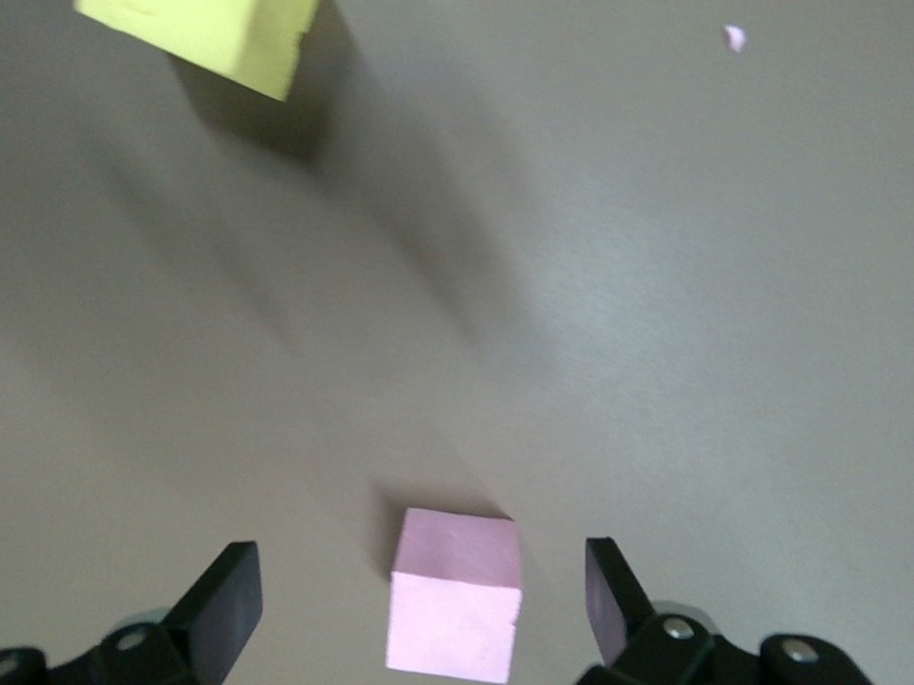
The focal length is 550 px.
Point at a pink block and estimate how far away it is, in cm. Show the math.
Location: (454, 592)
Endpoints: (394, 587), (520, 604)
Size in pixels = √((520 - 394)² + (604 - 587)²) = 127 px
Real size ≈ 6.3 cm
Depth = focal length · real size / size in pixels = 550 · 6.3 / 127 = 27.3 cm
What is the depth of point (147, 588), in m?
0.347
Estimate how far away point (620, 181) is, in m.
0.269
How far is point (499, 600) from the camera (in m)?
0.271
